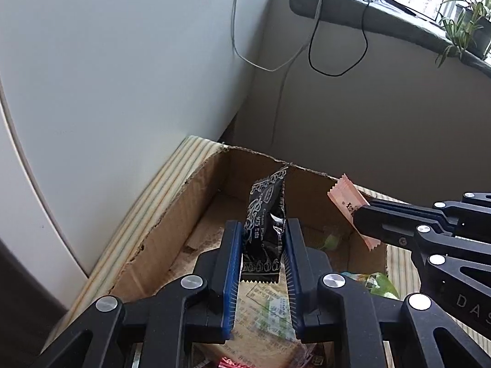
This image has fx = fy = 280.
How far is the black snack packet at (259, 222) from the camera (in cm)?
11.2
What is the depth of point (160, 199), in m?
0.280
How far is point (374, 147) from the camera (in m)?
0.723
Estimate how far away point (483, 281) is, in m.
0.077
